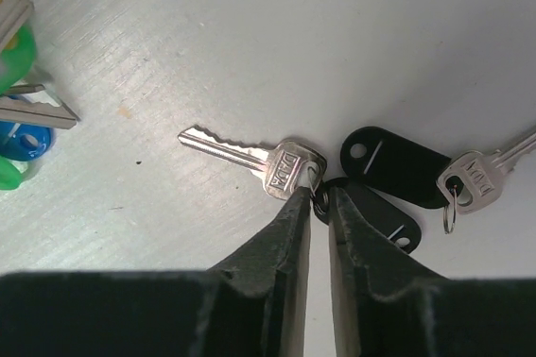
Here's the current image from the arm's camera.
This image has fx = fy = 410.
Give your best guess for how wide the black key @ (388, 161) is. No need to be exact. Reply in plain English.
It's about 2 centimetres across.
Estimate how far from the lens the black key @ (388, 161) is. No need to be exact. Reply in plain English.
The camera is 15 centimetres from the black key @ (388, 161).
Tell me how long the black key @ (388, 161) is, end to end. No need to be exact. Reply in plain English.
Maybe 4 centimetres.
